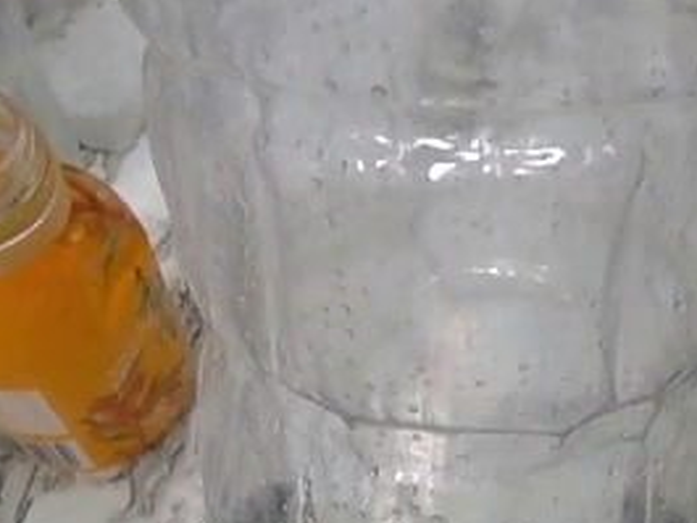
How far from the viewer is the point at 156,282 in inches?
11.68

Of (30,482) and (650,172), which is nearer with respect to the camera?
(650,172)

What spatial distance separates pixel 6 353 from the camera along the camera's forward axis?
26.5 cm

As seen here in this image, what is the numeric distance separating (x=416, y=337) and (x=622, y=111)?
0.070 feet

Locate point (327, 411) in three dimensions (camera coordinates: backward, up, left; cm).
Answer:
(-8.0, -1.2, 0.2)

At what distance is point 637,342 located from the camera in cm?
7.4

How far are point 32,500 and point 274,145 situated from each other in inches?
10.73

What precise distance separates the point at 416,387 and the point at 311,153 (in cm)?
1.8

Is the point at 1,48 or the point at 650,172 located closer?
the point at 650,172

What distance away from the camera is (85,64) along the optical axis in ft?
1.366

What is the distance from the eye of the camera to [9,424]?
0.961ft

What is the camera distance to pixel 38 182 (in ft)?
0.816

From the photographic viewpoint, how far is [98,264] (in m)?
0.270

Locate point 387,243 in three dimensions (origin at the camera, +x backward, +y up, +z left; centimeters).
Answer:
(-7.2, 0.1, -0.3)

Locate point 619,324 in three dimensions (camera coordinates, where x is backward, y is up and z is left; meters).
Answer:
(-0.073, -0.004, -0.020)

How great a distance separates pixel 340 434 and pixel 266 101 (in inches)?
1.01

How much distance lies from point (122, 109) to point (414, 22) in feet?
1.146

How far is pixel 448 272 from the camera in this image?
71 millimetres

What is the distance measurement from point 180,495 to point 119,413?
0.035 m

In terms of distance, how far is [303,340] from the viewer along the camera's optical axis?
0.078 metres
